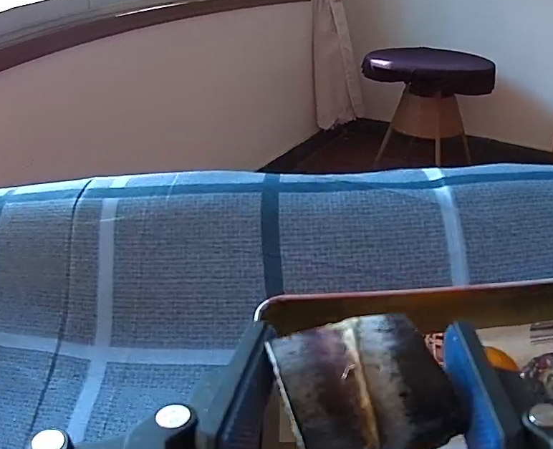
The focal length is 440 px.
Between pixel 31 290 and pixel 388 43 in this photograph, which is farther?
pixel 388 43

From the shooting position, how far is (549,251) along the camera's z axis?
226 millimetres

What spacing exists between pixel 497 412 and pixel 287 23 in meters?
2.112

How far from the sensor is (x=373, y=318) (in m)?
0.099

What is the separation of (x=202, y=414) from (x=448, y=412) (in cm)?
5.2

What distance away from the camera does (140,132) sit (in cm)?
141.8

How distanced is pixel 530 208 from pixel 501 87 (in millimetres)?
2159

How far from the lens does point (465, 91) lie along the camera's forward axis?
1.698 m

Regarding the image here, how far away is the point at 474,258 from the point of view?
23.1cm

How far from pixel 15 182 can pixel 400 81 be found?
1.484 meters

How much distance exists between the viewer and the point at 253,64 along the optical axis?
1831mm

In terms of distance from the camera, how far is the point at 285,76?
6.649ft

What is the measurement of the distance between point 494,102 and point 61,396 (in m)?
2.368

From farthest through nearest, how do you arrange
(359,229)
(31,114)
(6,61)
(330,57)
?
(330,57)
(31,114)
(6,61)
(359,229)

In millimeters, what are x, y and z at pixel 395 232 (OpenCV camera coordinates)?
(67, 5, 242)

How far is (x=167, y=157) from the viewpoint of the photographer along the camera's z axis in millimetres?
1552

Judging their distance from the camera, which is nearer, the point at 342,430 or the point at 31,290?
the point at 342,430

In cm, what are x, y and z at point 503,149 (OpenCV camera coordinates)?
(120.5, -41.1, 210.4)

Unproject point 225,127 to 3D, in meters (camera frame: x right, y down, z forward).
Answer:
(-0.216, -0.395, 1.780)

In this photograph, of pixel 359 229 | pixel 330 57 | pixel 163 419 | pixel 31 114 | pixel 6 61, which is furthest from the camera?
pixel 330 57

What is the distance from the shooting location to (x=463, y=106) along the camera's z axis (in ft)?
7.110

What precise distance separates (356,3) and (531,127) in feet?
3.886
